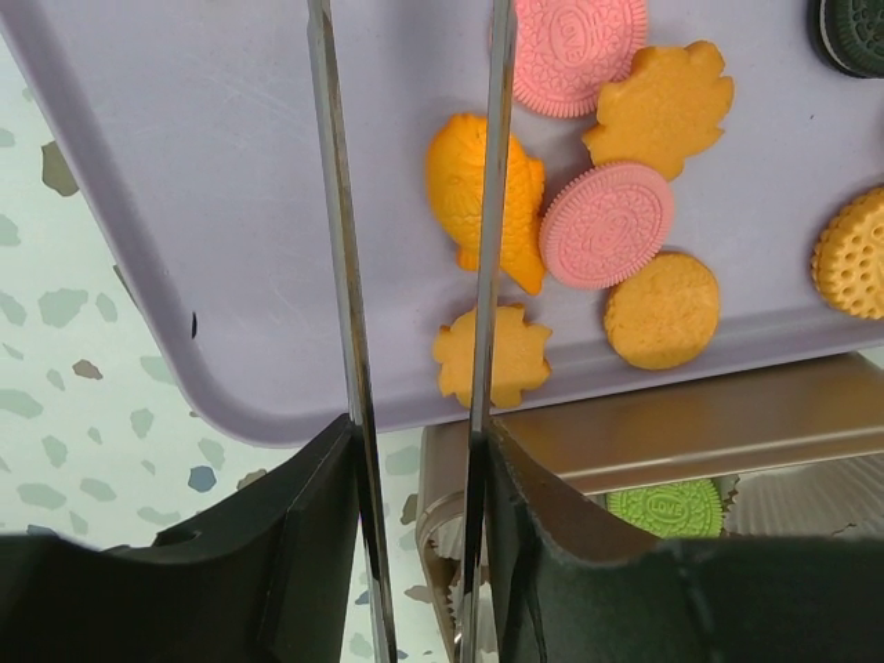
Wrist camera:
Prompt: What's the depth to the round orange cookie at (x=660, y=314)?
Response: 7.5 in

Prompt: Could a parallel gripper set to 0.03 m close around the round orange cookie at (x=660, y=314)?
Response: no

